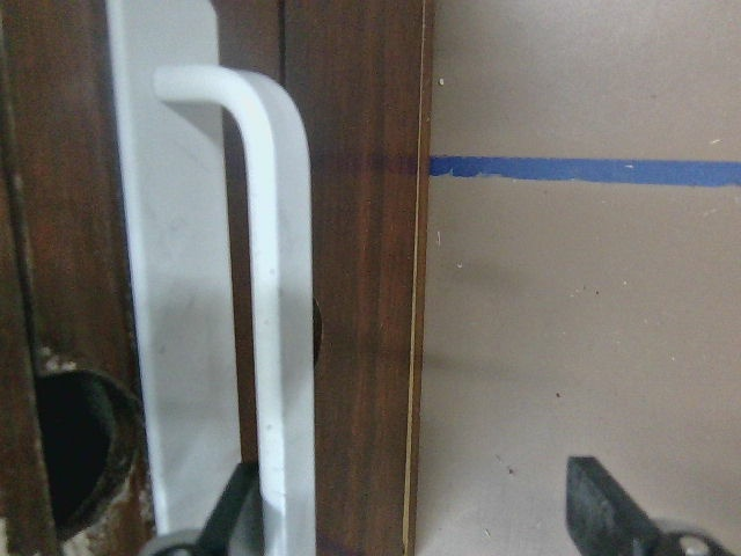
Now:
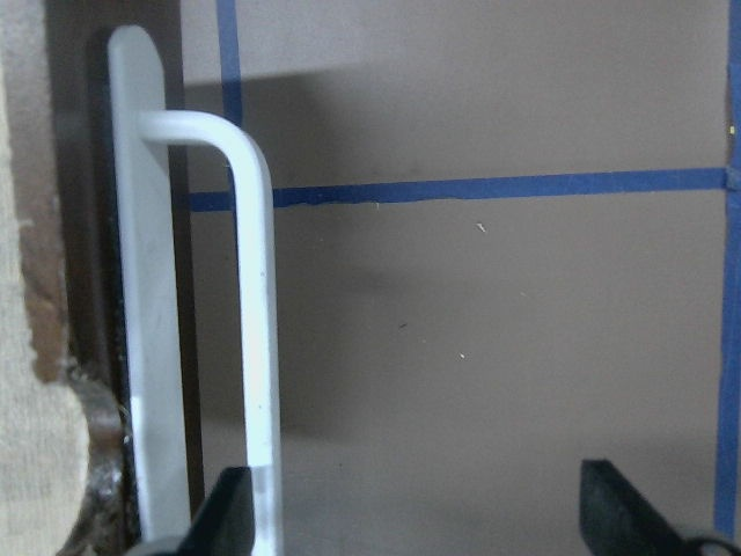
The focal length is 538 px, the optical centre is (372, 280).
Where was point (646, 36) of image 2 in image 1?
out of view
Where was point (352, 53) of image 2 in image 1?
out of view
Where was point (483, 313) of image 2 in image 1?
out of view
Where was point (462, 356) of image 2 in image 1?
out of view
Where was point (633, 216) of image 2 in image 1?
out of view
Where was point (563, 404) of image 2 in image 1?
out of view
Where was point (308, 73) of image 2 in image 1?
out of view
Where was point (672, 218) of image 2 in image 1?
out of view
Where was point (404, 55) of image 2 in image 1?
out of view
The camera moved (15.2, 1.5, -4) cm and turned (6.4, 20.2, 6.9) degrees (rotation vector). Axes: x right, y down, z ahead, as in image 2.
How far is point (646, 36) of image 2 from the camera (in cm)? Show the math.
In image 1: out of view, so can't triangulate
Depth by eye ≈ 24.4 cm
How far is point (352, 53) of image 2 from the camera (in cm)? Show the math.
In image 1: out of view, so can't triangulate
Depth by eye ≈ 26.3 cm
